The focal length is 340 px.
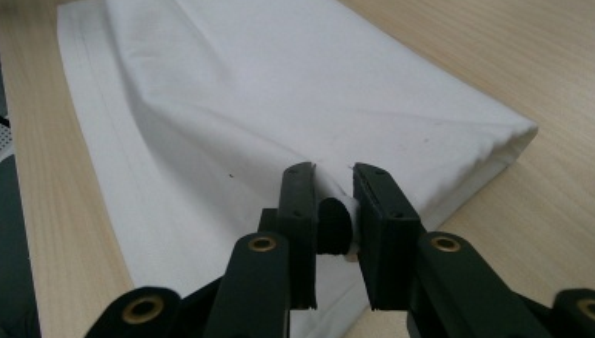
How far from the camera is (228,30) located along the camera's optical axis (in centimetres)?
23.3

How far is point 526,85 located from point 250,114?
17.1 centimetres

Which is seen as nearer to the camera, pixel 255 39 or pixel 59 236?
pixel 59 236

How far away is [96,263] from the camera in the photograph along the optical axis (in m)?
0.16

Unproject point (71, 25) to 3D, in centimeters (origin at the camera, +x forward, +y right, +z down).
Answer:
(29.2, -19.7, -12.5)

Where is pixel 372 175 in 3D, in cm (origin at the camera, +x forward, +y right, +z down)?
(9.6, 2.1, 0.2)

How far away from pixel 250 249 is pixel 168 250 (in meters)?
0.11

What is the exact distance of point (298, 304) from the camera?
3.04 inches

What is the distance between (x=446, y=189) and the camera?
143 millimetres

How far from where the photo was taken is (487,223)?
15.7 cm

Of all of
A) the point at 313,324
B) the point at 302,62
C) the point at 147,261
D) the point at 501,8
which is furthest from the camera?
the point at 501,8

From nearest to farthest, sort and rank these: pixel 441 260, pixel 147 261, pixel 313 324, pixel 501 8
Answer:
1. pixel 441 260
2. pixel 313 324
3. pixel 147 261
4. pixel 501 8

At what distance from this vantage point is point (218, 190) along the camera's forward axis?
172 mm

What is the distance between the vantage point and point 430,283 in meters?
0.06

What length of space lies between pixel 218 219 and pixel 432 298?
12.4 centimetres

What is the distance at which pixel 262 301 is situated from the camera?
55 mm

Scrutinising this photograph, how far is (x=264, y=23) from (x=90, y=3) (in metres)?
0.20

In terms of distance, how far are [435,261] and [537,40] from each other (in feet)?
0.79

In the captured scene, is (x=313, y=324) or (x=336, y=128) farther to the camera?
(x=336, y=128)

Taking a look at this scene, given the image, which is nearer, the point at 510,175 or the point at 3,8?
the point at 510,175

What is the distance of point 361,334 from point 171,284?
0.09 meters

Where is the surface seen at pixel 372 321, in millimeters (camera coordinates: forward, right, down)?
(135, 30, 62)

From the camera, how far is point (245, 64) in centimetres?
21.4
